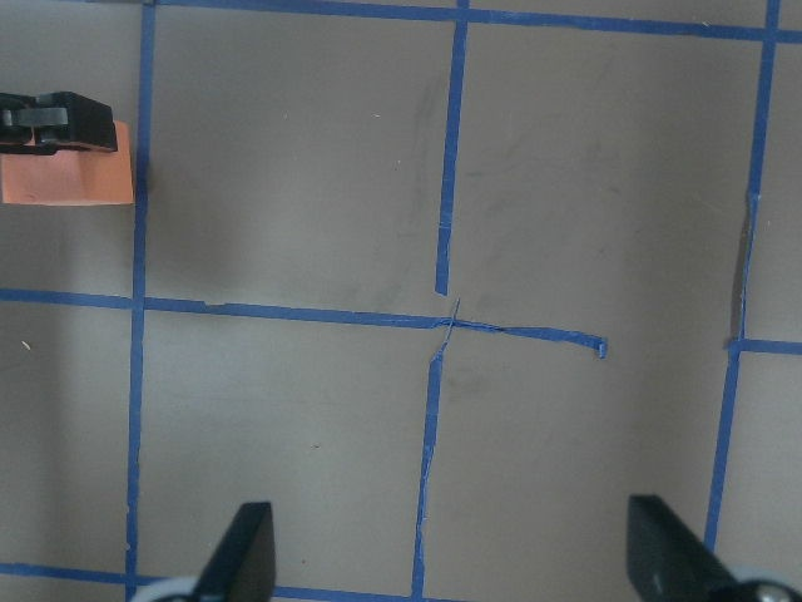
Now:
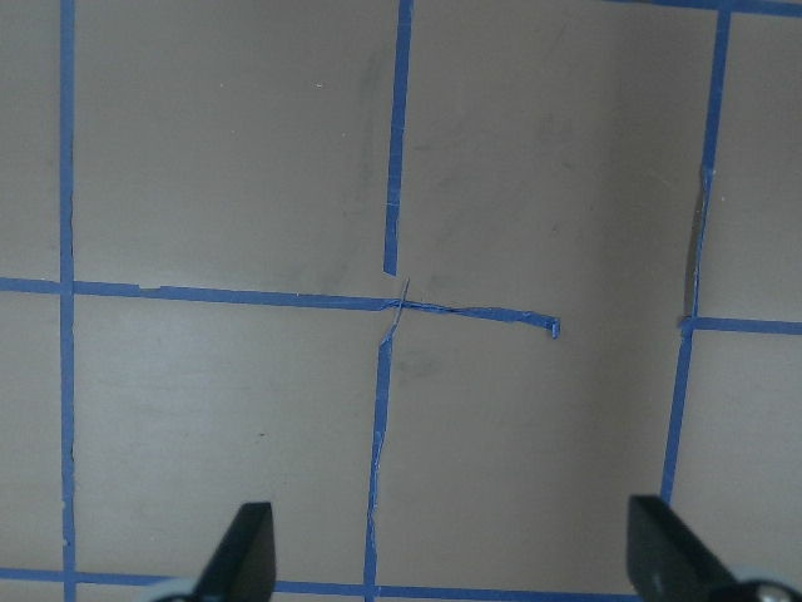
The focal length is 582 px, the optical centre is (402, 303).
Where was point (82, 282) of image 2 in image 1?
[152, 299]
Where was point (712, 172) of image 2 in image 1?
[757, 197]
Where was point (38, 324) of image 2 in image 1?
[110, 337]
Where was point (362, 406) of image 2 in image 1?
[413, 421]
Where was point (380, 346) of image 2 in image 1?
[430, 363]
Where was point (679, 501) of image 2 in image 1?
[727, 523]
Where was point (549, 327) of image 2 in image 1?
[596, 348]
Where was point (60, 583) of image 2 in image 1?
[122, 585]
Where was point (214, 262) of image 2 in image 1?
[275, 281]
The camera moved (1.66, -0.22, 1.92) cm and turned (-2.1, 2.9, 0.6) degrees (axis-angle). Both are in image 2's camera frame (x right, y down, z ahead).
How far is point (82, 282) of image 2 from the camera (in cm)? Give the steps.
Same point in image 1: (152, 299)
Lens distortion: small
Without the rotation = (152, 299) rotated by (2.1, -2.9, -0.6) degrees = (116, 280)
Parallax in x = 116 - 82 = 34 px
Pixels from centre = 116 - 402 = -286 px
Depth = (focal length × move right - pixels from centre × move ahead) / parallax = (582 × 1.66 - (-286) × 1.92) / 34 = (966.12 - (-549.12)) / 34 = 1515.24 / 34 = 44.6 cm
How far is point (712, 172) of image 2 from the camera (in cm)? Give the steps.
Same point in image 1: (757, 197)
Lens distortion: small
Without the rotation = (757, 197) rotated by (2.1, -2.9, -0.6) degrees = (719, 175)
Parallax in x = 719 - 712 = 7 px, too small to triangulate
Depth ≈ 43.9 cm
